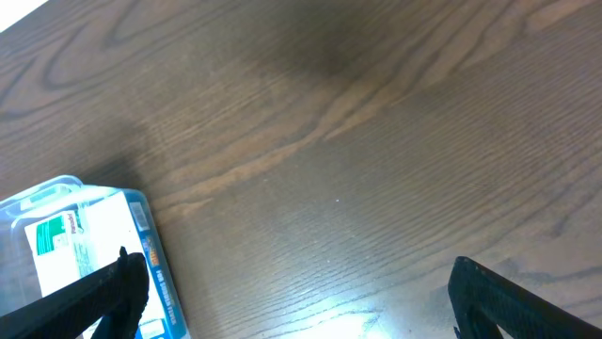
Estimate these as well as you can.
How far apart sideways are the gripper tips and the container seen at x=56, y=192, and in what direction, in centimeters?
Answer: Left by 24.7 cm
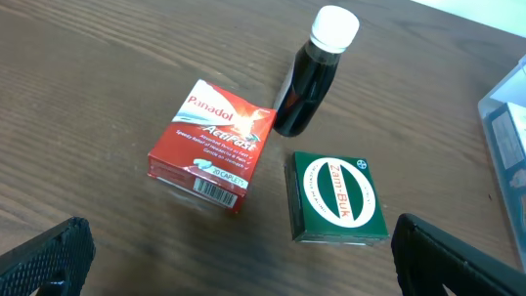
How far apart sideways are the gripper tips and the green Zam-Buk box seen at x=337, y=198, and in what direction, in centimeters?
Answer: Right by 7.5 cm
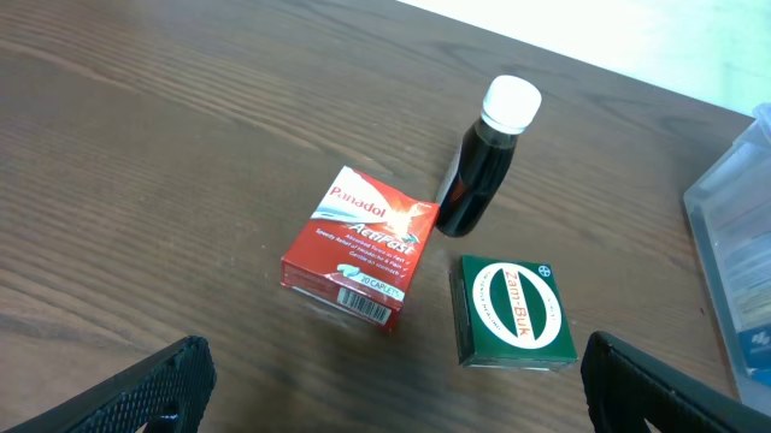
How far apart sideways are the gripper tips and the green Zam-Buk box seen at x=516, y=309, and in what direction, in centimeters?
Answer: Right by 7.6 cm
